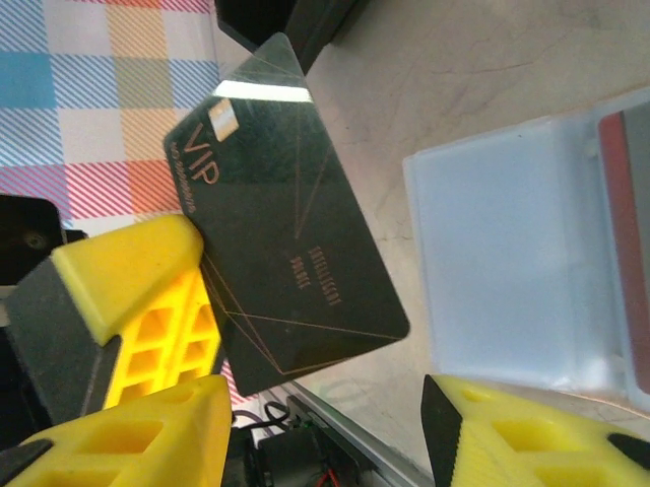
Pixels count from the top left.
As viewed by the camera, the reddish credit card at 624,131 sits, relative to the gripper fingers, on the right.
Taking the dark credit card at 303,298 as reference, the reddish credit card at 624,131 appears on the right side in the photo.
